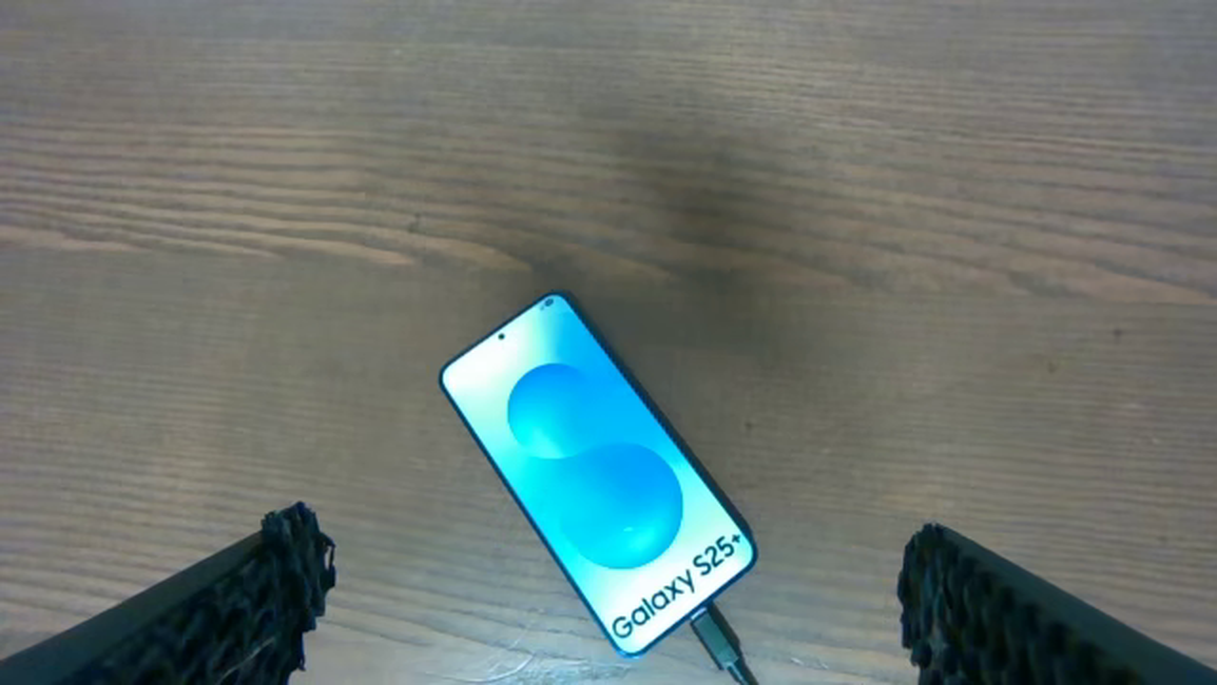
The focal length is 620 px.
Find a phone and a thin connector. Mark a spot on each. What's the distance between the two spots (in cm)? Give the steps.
Phone: at (639, 526), depth: about 26.8 cm
Thin connector: at (712, 628), depth: about 26.2 cm
Difference in the image plane: about 5.2 cm
Depth difference = 26.8 - 26.2 = 0.6 cm
Distance = sqrt(difference in the image plane^2 + depth difference^2) = sqrt(5.2^2 + 0.6^2) = 5.2 cm
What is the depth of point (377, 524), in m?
0.284
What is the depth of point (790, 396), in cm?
29.2
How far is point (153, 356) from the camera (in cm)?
31.3
